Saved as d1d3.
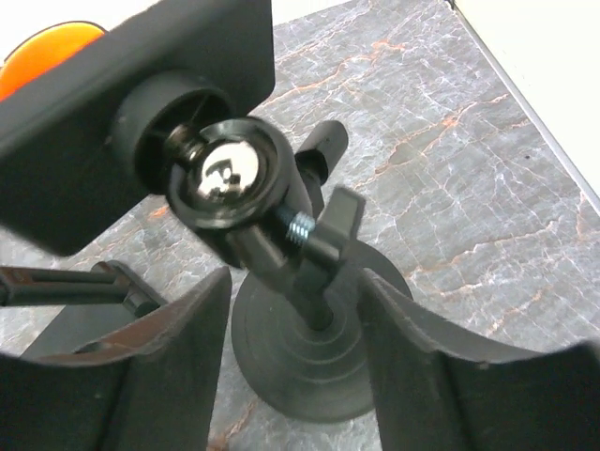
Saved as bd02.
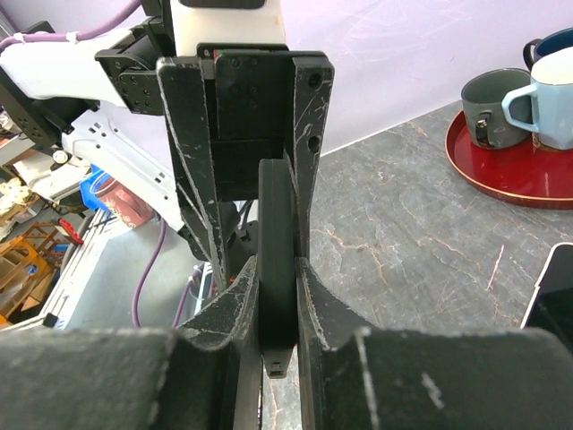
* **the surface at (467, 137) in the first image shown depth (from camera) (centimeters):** 26.7
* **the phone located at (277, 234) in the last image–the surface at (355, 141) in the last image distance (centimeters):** 63.6
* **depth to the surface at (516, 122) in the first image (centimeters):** 26.5
